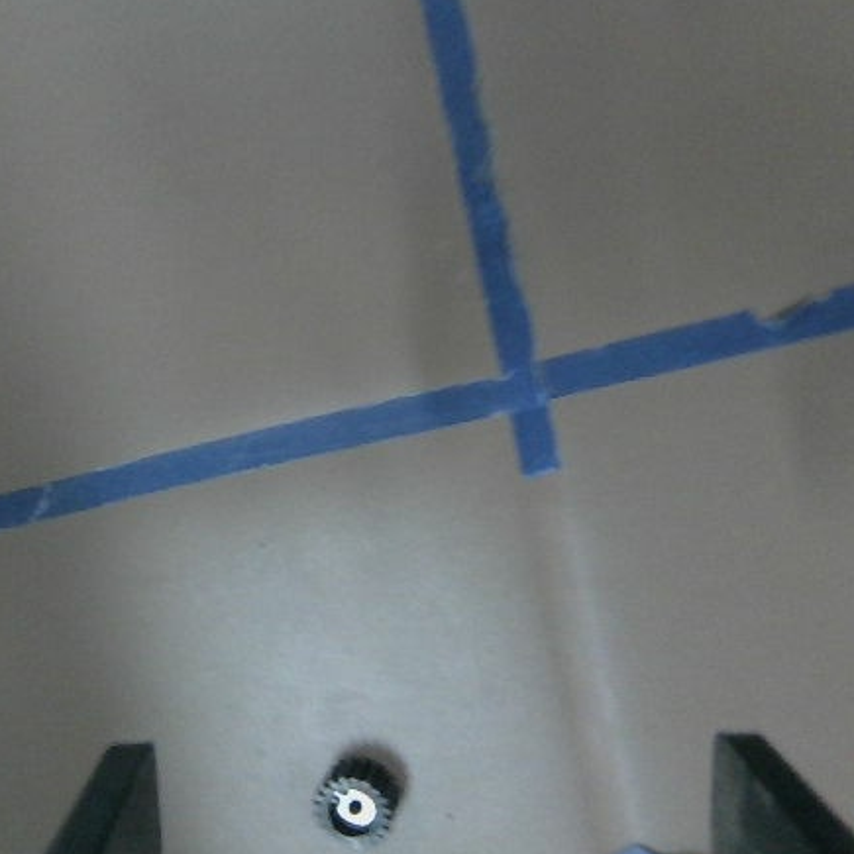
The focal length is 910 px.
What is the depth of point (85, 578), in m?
0.261
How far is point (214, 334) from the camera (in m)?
0.243
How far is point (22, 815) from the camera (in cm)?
27.8
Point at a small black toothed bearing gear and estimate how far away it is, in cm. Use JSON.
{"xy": [360, 794], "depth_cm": 24.8}
